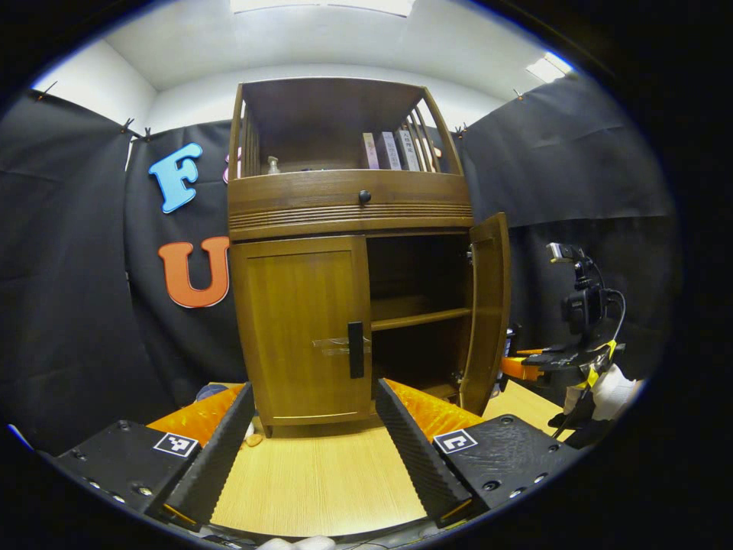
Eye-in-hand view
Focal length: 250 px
Between the spot at (135,302) and the inner shelf near (419,317), how far is it, in cm? A rough figure will do. Leave out the unit.
=> 103
Measure how much further back the inner shelf near (419,317) is relative to the spot at (257,341). (in cm) A rough figure will do. Leave out the unit.
=> 11
For this image, is the camera closer to the spot at (294,394) or not, when compared with the spot at (169,337)? (yes/no)
=> Yes
Which sits further from the lens, the spot at (135,302) or the spot at (437,107)?
=> spot at (135,302)
i need the depth for the spot at (175,302)
(in cm) A rough figure will do. Leave out the unit.
=> 73
Depth to the spot at (150,413), please. (in cm) A rough figure will do. Leave out the unit.
=> 52
Can you estimate how far the spot at (175,302) is from the spot at (257,341), in cm? A rough figure will do. Leave out the unit.
=> 59
